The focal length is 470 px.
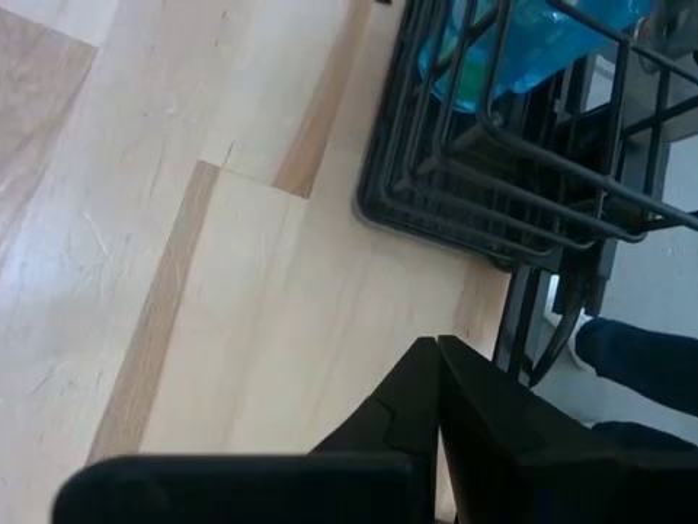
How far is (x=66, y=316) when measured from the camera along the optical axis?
0.17 m

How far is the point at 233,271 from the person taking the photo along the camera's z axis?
0.594 ft

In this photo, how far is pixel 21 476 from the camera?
0.522ft

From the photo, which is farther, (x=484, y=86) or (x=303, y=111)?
(x=303, y=111)

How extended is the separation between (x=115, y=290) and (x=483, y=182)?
0.13 metres

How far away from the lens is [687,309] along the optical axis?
1244mm

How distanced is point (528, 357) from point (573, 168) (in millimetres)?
124

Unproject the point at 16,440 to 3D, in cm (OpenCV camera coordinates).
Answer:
(-10.5, 5.7, 16.0)

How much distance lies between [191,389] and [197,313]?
2.7cm

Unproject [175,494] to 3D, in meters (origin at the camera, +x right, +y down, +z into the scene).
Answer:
(-0.013, 0.017, 0.036)

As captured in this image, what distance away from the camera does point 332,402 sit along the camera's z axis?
0.605ft

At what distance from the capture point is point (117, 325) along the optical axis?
0.17 meters

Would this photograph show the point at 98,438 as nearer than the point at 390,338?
Yes

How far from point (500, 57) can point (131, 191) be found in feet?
0.44

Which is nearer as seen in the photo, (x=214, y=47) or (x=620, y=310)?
(x=214, y=47)

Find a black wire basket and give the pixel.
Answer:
(540, 162)

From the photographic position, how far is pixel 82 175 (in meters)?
0.17

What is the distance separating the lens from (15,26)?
0.17 m
